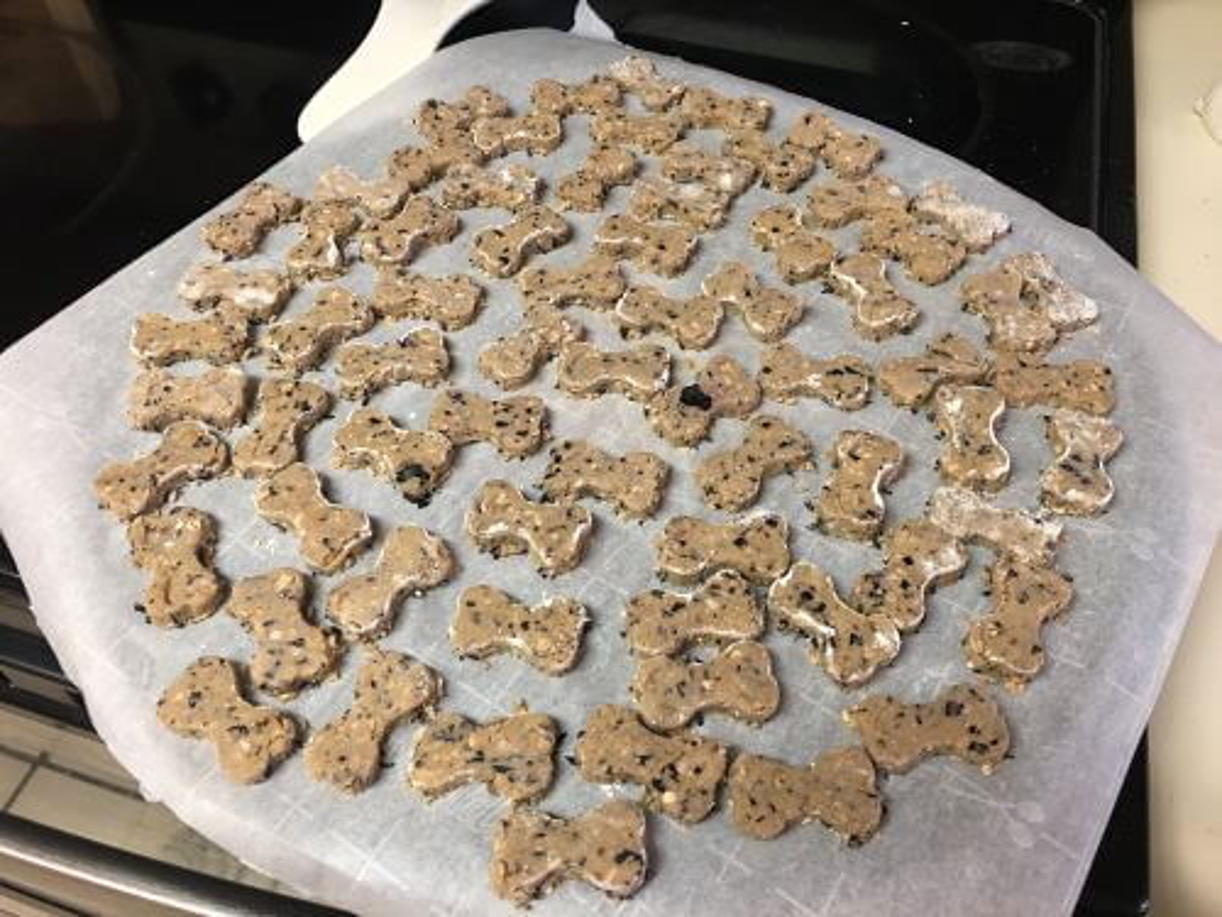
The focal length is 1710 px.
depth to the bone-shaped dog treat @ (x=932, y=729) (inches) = 20
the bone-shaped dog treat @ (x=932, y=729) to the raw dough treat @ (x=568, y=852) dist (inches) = 4
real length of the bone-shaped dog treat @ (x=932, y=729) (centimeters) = 5
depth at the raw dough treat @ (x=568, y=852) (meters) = 0.47
